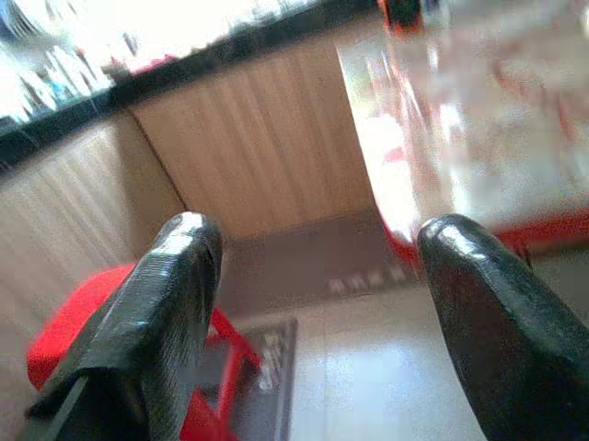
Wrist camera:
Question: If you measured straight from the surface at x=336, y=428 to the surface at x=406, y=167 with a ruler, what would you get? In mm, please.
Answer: My estimate is 765 millimeters.

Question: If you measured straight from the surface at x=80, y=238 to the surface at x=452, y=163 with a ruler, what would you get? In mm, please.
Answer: My estimate is 987 millimeters.

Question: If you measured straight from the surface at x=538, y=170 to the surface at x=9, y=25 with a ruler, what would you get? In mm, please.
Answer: My estimate is 1383 millimeters.

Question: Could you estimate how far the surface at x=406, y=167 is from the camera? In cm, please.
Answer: Estimated at 25.9 centimeters.

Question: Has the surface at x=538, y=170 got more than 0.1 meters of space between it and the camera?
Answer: Yep.

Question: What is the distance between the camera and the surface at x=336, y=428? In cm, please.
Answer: The camera is 83.2 centimeters from the surface at x=336, y=428.

